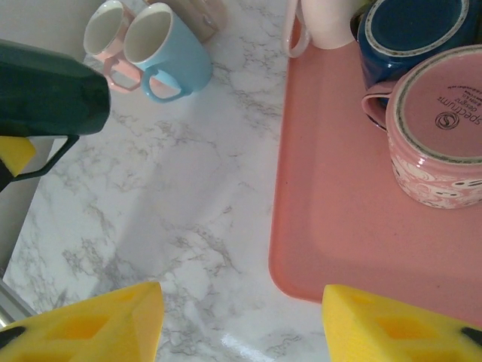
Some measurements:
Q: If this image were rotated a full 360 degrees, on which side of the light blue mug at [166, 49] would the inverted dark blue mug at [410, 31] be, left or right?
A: Right.
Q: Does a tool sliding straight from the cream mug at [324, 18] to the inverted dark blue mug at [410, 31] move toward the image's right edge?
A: Yes.
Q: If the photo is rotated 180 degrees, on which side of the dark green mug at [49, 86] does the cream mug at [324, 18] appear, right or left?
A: Left.
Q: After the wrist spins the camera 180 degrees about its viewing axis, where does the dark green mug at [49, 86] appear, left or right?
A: Right.
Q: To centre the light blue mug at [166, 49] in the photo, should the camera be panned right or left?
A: Left.
